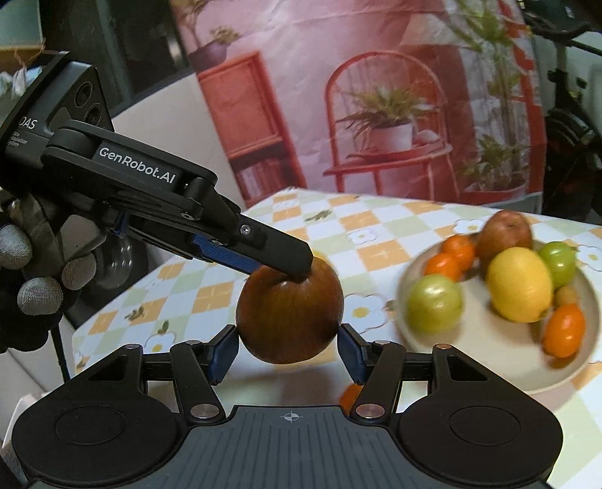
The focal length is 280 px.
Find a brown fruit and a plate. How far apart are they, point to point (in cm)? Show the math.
Brown fruit: pixel (287, 318), depth ≈ 12.4 cm
Plate: pixel (506, 347), depth ≈ 15.8 cm
Difference across the image ≈ 17.1 cm
Depth difference = 15.8 - 12.4 = 3.4 cm
Total distance = sqrt(difference across the image^2 + depth difference^2) = sqrt(17.1^2 + 3.4^2) = 17.4 cm
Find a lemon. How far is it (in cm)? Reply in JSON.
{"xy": [519, 279], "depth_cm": 15.1}
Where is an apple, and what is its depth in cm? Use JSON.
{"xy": [435, 301], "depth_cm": 18.0}
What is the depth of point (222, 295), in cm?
34.9
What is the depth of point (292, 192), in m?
0.64
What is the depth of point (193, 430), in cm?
5.0
